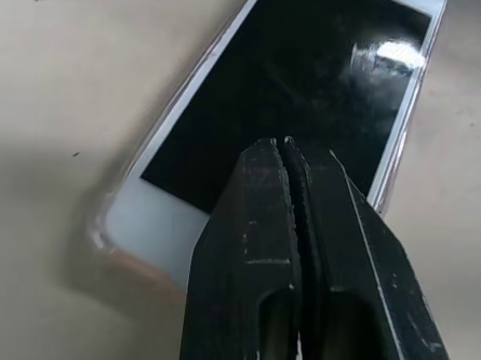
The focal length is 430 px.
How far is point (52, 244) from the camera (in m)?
0.094
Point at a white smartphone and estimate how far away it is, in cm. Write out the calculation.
Location: (319, 61)
Edges: (196, 67), (386, 191)
Size in pixels = sqrt((386 - 196)^2 + (191 - 67)^2) = 227 px
Actual size: about 6.2 cm
Depth = focal length * actual size / size in pixels = 430 * 6.2 / 227 = 11.7 cm
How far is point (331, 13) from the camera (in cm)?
13.7
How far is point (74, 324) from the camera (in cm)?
8.7
